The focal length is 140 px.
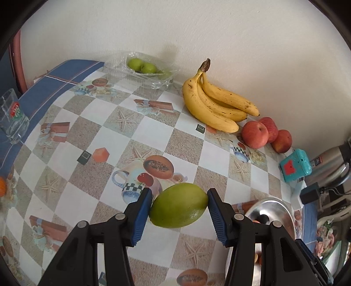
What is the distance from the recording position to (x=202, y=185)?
23.5 cm

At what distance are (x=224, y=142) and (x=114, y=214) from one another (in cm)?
26.9

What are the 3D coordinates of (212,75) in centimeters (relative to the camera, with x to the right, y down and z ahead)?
(10.4, -23.6, 34.3)

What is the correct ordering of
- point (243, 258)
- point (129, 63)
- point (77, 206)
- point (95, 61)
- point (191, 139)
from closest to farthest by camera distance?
point (243, 258) → point (77, 206) → point (191, 139) → point (129, 63) → point (95, 61)

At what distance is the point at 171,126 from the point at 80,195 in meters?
0.218

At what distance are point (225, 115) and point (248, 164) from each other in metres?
0.133

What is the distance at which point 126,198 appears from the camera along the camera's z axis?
0.622 ft

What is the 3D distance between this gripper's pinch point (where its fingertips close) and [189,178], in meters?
0.106

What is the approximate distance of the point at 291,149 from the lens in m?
0.426

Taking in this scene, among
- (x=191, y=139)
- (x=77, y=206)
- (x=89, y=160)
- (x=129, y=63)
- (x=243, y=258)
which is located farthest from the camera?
(x=129, y=63)

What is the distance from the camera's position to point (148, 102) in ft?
0.980

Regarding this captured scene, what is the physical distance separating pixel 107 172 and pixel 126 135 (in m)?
0.079

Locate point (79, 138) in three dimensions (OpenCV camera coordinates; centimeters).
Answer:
(-18.9, -3.1, 20.7)

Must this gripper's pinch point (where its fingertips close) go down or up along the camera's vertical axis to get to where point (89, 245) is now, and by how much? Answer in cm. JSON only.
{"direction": "down", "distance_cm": 1.7}

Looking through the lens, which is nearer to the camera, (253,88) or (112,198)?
(112,198)

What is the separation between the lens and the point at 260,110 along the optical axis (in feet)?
1.239

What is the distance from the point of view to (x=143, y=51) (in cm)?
32.1

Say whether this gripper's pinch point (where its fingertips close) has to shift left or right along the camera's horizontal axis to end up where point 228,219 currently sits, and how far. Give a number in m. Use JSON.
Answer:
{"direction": "right", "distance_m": 0.033}

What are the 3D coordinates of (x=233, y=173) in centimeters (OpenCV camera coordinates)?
(11.6, 3.8, 26.5)

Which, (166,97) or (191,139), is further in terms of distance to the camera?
(166,97)

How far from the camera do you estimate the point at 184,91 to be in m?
0.291

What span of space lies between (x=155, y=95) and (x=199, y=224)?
309mm

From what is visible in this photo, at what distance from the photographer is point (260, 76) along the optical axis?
11.62 inches

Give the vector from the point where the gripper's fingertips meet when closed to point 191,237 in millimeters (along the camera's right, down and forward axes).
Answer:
(21, 96, 54)

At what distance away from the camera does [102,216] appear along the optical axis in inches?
6.43

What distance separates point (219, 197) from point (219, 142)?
0.212m

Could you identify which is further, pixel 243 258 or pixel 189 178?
pixel 189 178
